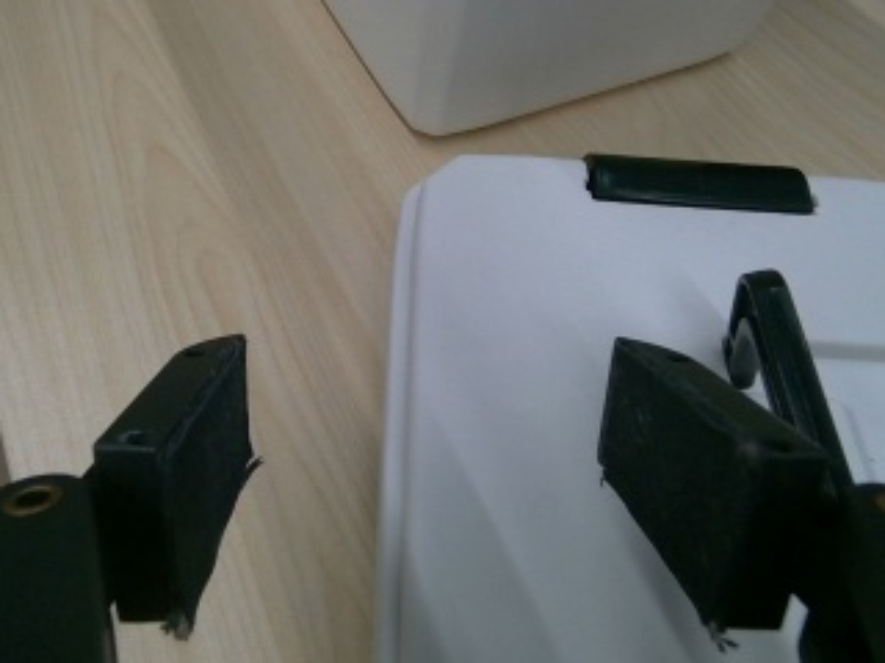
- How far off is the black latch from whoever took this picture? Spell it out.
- eighteen centimetres
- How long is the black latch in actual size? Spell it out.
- seven centimetres
